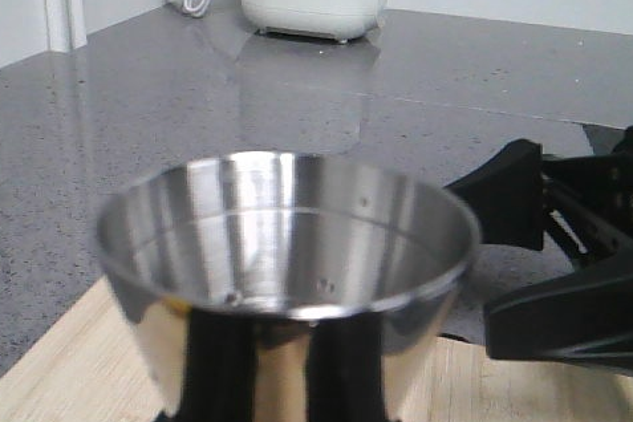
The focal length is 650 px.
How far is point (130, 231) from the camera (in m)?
0.09
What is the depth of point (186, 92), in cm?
71.0
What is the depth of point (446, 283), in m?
0.07
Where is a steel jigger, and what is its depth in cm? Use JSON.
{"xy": [287, 283], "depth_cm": 10.7}
